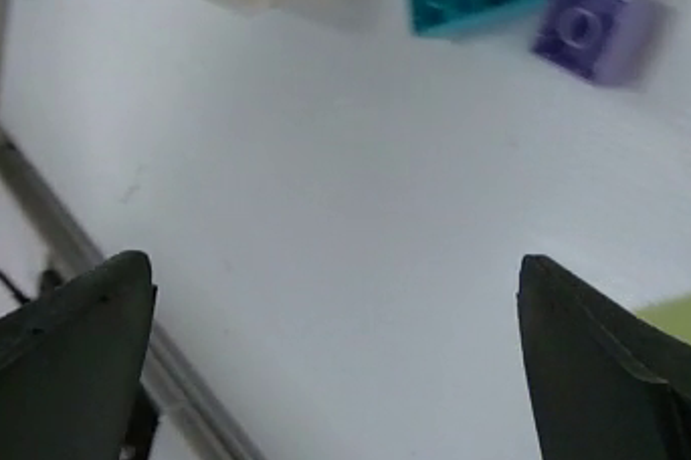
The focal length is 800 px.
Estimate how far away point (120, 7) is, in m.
0.56
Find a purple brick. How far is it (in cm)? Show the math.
Position in the image: (599, 27)
Edge pixels: (545, 17), (646, 48)
Size in the image = √((646 − 545)² + (48 − 17)²) = 106 px
True size ≈ 3.7 cm
Depth = focal length × true size / size in the image = 800 × 3.7 / 106 = 27.9 cm
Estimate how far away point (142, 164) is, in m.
0.55
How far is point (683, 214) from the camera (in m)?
0.27
